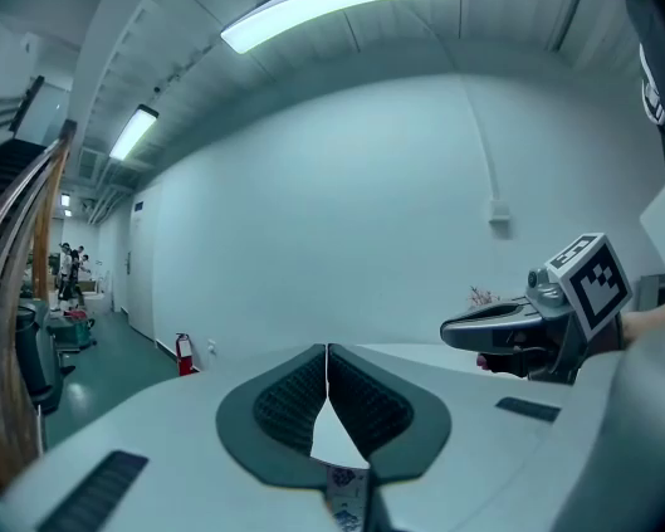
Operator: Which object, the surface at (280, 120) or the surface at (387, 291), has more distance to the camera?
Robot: the surface at (280, 120)
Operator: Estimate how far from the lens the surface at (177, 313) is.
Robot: 61.5in
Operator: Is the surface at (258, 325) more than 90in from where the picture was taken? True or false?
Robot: false
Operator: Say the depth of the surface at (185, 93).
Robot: 43.6in
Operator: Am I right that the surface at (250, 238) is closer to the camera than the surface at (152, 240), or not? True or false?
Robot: true
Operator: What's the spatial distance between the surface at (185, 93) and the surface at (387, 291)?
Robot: 95.4in
